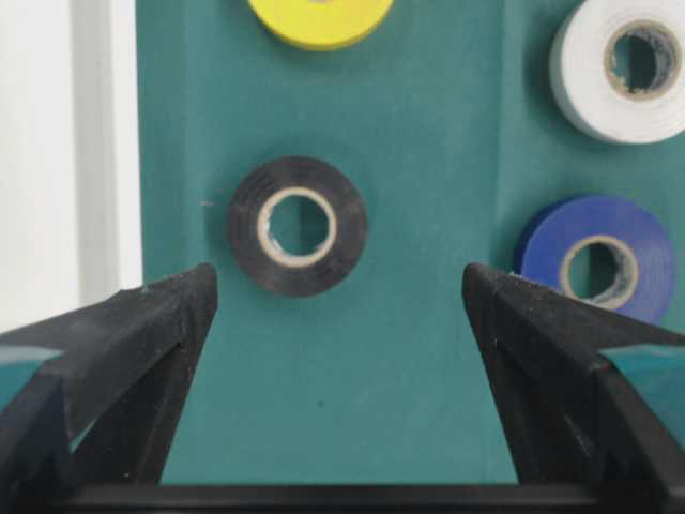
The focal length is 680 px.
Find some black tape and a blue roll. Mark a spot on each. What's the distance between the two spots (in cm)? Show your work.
Black tape: at (349, 228), depth ≈ 32.2 cm
Blue roll: at (642, 230), depth ≈ 32.4 cm
Difference in the image plane ≈ 14.0 cm
Depth difference = 32.4 - 32.2 = 0.2 cm
Straight-line distance = sqrt(difference in the image plane^2 + depth difference^2) = sqrt(14.0^2 + 0.2^2) = 14.0 cm
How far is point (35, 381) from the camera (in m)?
0.092
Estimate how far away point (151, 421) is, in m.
0.131
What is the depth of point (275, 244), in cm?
33.4
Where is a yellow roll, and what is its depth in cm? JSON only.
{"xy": [321, 28], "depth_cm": 31.2}
